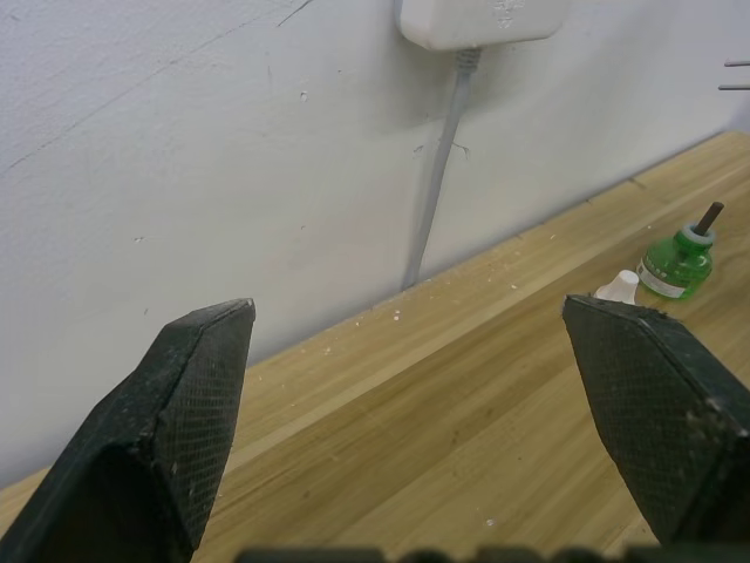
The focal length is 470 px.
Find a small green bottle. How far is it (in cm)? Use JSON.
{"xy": [677, 260], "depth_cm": 34.0}
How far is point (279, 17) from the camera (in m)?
0.19
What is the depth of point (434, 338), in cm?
31.6
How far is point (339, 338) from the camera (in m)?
0.31
